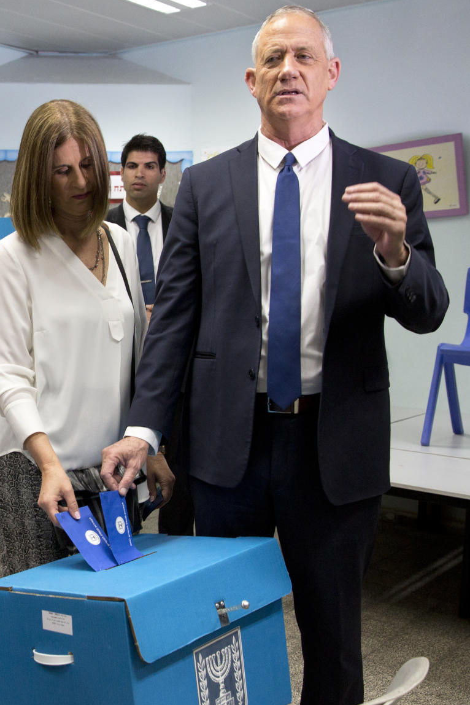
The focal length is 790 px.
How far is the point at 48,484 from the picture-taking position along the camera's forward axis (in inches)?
50.7

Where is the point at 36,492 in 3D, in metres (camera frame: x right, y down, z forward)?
(-0.37, 0.26, 1.44)

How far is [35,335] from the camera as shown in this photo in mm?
1406

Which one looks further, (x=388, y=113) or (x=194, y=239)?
(x=388, y=113)

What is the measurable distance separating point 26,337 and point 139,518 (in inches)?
16.5

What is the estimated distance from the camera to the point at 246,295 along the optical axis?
1.35 metres

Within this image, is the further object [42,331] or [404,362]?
[404,362]

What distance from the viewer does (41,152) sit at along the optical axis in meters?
1.39

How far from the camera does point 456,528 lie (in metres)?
4.24

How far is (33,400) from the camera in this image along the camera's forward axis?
1.38m

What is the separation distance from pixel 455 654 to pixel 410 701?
0.36 meters

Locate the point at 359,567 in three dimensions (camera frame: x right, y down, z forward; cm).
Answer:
(22, 37, 138)

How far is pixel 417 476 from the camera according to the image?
9.68 ft

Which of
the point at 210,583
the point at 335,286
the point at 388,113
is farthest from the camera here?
the point at 388,113

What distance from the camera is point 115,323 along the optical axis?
1.47 meters

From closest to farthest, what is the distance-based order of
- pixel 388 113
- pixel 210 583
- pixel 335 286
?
pixel 210 583, pixel 335 286, pixel 388 113

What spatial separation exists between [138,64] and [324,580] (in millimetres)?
4983

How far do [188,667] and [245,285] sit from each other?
621 mm

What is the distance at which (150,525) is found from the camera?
423 centimetres

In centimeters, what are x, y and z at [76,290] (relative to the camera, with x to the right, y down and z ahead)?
(-29, -11, 145)

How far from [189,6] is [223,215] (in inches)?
148

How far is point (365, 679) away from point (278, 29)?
6.49ft

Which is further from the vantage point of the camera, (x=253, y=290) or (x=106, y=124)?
(x=106, y=124)
